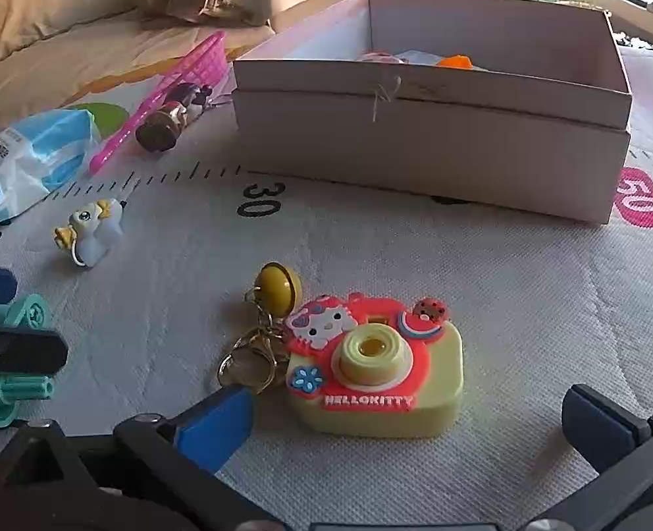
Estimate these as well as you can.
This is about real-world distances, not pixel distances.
Prompt: How far is pixel (167, 134) located from pixel (430, 60)? Reply in plain English.
Response: The straight-line distance between pixel (167, 134) and pixel (430, 60) is 7.7 inches.

Prompt: Depth estimate for pixel (430, 60), please. Reply in plain English.
Response: The range from the camera to pixel (430, 60) is 13.3 inches.

Prompt: what is distance of pixel (418, 395) to the camera
Reply in plain English.
Response: In this image, the depth of pixel (418, 395) is roughly 5.4 inches.

Prompt: Is pixel (68, 525) or is pixel (382, 275) the farther one from the camera? Reply in plain English.
Response: For pixel (68, 525) versus pixel (382, 275), the deeper object is pixel (382, 275).

Prompt: Does pixel (417, 314) appear deeper in the image than pixel (582, 213)? Reply YES or NO.
Response: NO

Prompt: Need depth of pixel (167, 134) from the camera. Reply in plain English.
Response: The distance between the lens and pixel (167, 134) is 12.3 inches.

Prompt: Distance, pixel (382, 275) to pixel (417, 314)? Reply in plain English.
Response: Straight-line distance, pixel (382, 275) to pixel (417, 314): 1.8 inches.

